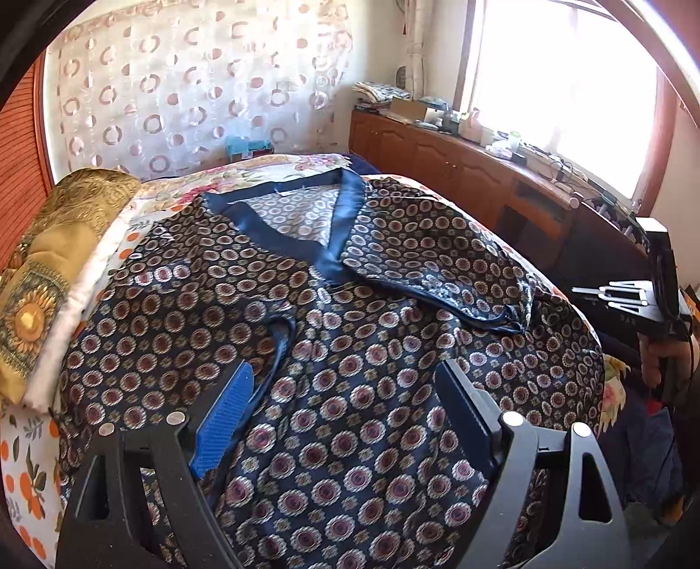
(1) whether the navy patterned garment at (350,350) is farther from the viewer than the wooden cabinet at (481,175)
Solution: No.
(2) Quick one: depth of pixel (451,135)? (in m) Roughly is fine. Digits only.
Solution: 1.36
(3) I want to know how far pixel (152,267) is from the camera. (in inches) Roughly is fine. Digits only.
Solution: 8
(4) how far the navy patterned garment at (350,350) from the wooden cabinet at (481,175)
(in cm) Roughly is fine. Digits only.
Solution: 137
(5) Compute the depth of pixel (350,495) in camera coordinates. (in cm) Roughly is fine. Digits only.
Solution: 11
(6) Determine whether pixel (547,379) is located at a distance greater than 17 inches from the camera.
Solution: No.
